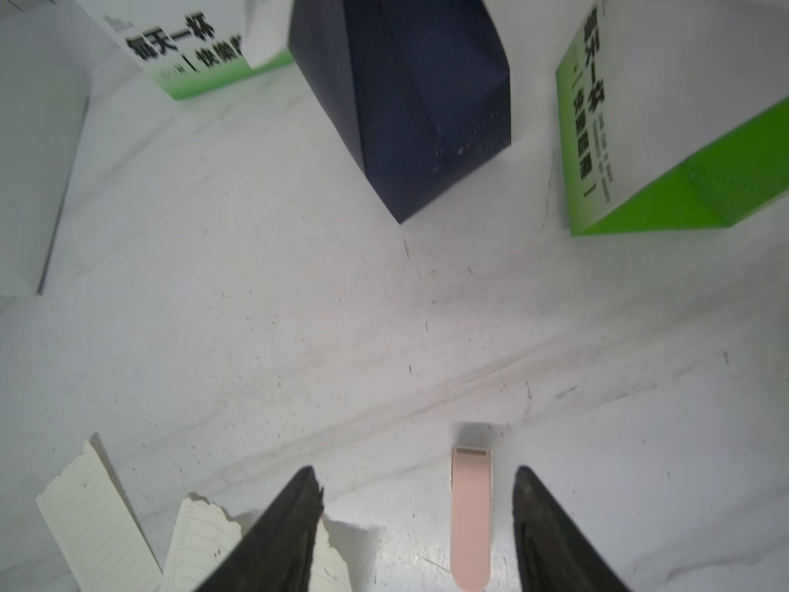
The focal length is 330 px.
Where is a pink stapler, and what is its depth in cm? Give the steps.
Pixel: (470, 517)
Opposite edges: (450, 520), (491, 520)
Size in the image = 491 - 450 = 41 px
Real size ≈ 2.4 cm
Distance from the camera = focal length × real size / size in the image = 330 × 2.4 / 41 = 19.3 cm
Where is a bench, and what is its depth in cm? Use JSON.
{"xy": [313, 334], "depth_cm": 26.5}
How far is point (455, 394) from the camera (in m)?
0.234
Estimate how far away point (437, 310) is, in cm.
24.6
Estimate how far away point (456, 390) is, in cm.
23.4
